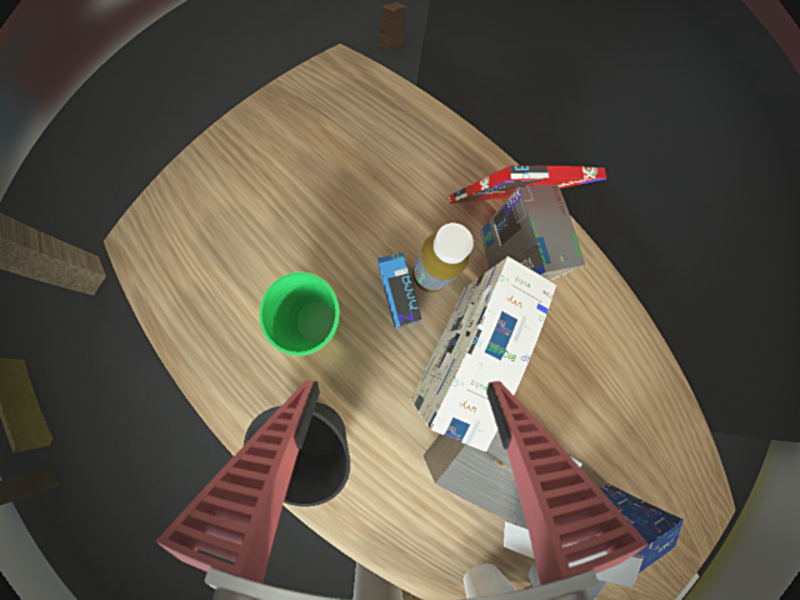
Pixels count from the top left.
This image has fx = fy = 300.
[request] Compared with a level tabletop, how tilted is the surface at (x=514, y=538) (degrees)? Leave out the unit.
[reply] 61
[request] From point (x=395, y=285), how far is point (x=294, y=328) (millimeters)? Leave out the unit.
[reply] 115
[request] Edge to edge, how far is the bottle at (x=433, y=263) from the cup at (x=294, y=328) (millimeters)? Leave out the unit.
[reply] 81
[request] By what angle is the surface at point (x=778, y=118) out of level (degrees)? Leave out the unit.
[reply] 90
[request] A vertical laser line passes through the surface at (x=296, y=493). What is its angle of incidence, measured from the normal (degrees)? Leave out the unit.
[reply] 81
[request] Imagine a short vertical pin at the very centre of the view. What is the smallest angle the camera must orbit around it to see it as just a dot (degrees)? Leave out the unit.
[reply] 10
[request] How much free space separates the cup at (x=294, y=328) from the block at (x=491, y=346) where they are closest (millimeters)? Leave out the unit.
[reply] 93
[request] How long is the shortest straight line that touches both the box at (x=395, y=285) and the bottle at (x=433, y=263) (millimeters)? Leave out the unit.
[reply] 8
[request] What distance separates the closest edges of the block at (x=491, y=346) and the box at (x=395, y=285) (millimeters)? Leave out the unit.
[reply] 30
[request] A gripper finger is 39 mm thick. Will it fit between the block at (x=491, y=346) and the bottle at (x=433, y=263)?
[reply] No.
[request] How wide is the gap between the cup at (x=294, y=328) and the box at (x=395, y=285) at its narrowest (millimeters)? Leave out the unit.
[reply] 51
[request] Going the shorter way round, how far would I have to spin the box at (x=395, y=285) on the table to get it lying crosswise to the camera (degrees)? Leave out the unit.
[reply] 75
